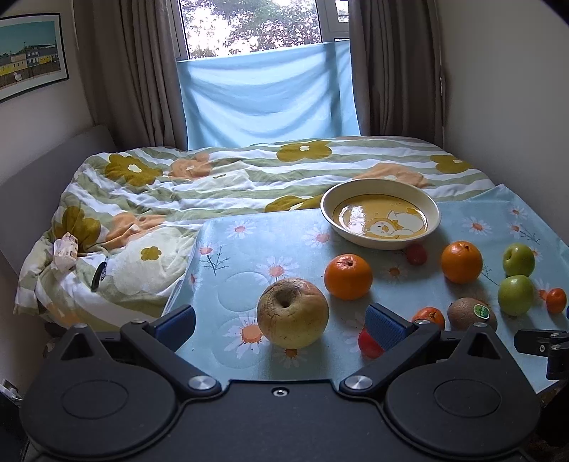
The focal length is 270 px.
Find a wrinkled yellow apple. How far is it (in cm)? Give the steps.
Location: (292, 313)
Opposite edges: (261, 332), (323, 294)
Size in pixels = sqrt((323 - 261)^2 + (332 - 294)^2) = 73 px
True size ≈ 7.0 cm
Distance = focal length * true size / size in pixels = 270 * 7.0 / 73 = 25.9 cm
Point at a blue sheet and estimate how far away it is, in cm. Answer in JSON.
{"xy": [263, 103], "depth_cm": 152.2}
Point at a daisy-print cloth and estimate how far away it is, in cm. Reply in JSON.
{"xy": [242, 263], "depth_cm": 39.1}
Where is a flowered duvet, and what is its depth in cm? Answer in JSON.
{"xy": [178, 192], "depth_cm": 108.2}
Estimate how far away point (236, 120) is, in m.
1.586
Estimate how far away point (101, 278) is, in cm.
69.1
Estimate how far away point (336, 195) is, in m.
0.467
